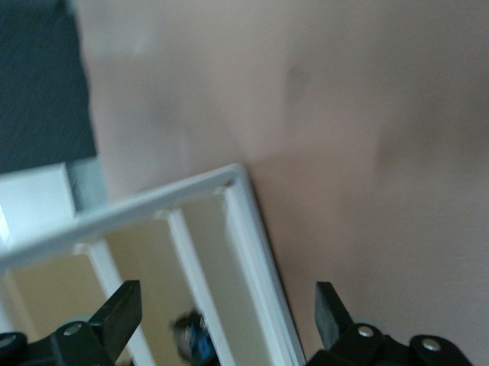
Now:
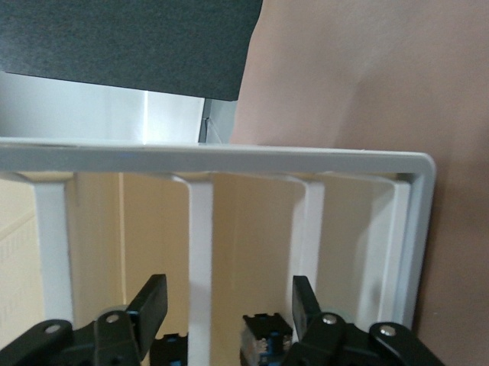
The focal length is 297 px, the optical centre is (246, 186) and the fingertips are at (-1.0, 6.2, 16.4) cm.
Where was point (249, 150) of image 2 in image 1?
[119, 208]
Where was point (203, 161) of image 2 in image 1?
[85, 231]
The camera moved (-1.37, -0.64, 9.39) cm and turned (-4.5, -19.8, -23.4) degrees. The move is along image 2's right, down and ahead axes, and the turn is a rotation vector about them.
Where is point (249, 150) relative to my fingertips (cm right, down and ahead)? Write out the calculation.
In image 1: (119, 208)
Lens distortion: small
Corrected for the turn = (119, 208) rotated by (4.5, 19.8, 23.4) degrees = (232, 156)
Shift in x = 232 - 249 = -17 px
Pixels from centre = 232 - 246 = -14 px
Depth = (focal length · move right - pixels from centre · move ahead) / shift = (297 · (-1.37) - (-14) · 9.39) / (-17) = (-406.89 - (-131.46)) / (-17) = -275.43 / (-17) = 16.2 cm
Right of the camera = (x - centre x) · depth / focal length = (249 - 246) · 16.2 / 297 = 0.2 cm
Down from the camera = (y - centre y) · depth / focal length = (150 - 186) · 16.2 / 297 = -2.0 cm
From the fingertips = (right, down, depth) - fingertips = (0.2, -2.0, 16.2) - (-1.0, 6.2, 16.4) = (1.2, -8.2, -0.2) cm
Between the fingers? no
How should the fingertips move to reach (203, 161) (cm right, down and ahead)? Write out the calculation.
In image 1: (85, 231)
Lens distortion: small
Corrected for the turn = (85, 231) rotated by (4.5, 19.8, 23.4) degrees = (199, 164)
Shift in x = 199 - 203 = -4 px, too small to triangulate
Estimated depth ≈ 14.6 cm
Right of the camera = (x - centre x) · depth / focal length = (203 - 246) · 14.6 / 297 = -2.1 cm
Down from the camera = (y - centre y) · depth / focal length = (161 - 186) · 14.6 / 297 = -1.2 cm
From the fingertips = (right, down, depth) - fingertips = (-2.1, -1.2, 14.6) - (-1.0, 6.2, 16.4) = (-1.1, -7.4, -1.8) cm
Between the fingers? no
